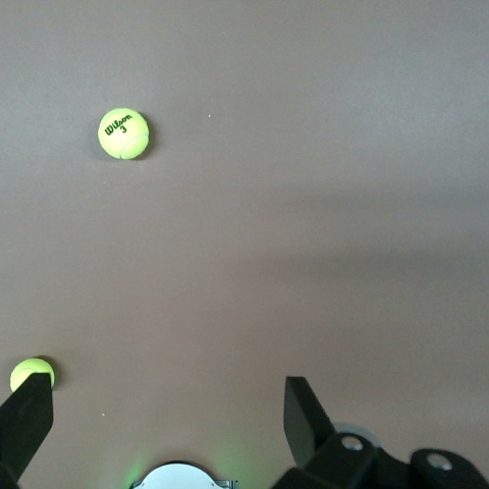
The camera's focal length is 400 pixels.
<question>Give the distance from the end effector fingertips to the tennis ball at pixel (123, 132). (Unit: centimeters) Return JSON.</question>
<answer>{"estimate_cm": 42.3}</answer>
